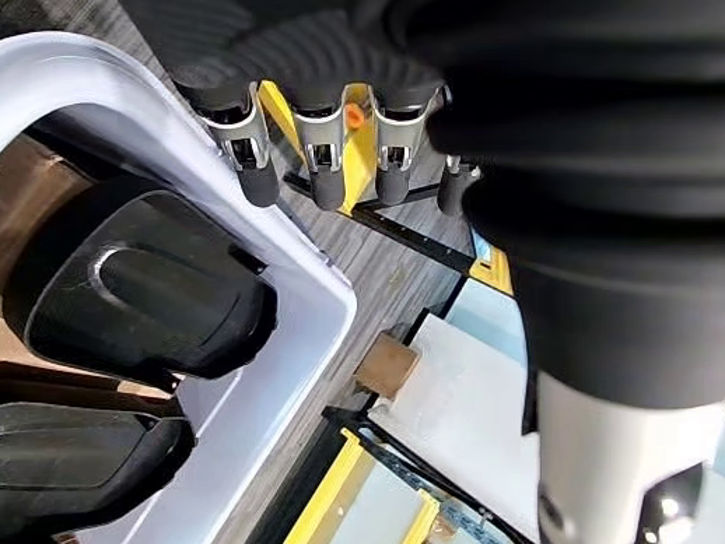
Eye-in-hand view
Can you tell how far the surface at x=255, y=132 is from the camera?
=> Roughly 13.9 cm
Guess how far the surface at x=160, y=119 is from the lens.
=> Roughly 19.6 cm
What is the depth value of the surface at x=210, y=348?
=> Roughly 43.7 cm
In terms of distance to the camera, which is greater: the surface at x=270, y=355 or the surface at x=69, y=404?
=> The surface at x=270, y=355
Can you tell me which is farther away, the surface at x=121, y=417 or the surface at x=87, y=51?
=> The surface at x=121, y=417
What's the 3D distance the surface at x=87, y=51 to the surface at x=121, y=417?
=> Roughly 33.0 cm
